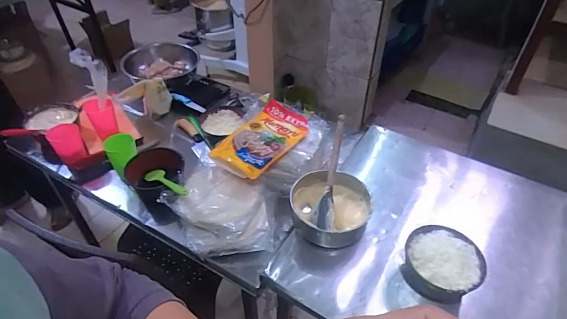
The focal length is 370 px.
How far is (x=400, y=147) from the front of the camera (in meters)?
1.018

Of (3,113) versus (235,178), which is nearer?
(235,178)

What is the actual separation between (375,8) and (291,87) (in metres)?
0.587

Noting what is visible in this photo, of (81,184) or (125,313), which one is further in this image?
(81,184)

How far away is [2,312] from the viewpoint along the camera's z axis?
0.211m

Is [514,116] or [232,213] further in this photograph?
[514,116]

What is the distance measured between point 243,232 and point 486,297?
48.7cm

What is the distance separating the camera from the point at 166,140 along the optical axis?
1.103 meters

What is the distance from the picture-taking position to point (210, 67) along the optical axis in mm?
2260

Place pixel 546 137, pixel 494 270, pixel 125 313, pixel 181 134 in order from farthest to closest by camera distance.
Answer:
pixel 546 137
pixel 181 134
pixel 494 270
pixel 125 313

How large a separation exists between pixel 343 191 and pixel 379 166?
16.6cm

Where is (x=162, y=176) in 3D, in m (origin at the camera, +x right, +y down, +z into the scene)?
(-0.298, 0.041, 0.911)

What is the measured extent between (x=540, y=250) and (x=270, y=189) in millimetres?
607

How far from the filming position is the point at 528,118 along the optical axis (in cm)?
148.6

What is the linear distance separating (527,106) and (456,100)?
71.9cm

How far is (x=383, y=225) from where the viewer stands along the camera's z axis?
0.826 m

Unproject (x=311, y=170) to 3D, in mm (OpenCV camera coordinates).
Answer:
(67, 26, 890)

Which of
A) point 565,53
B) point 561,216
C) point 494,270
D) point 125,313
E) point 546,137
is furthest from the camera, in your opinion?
point 565,53

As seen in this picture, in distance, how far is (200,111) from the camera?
1.126 meters

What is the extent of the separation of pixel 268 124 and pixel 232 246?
32.7 cm

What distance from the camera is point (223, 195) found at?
32.55 inches

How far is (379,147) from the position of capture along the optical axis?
1001mm

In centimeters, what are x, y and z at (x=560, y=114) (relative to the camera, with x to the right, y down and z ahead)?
(111.4, -18.2, 148.1)
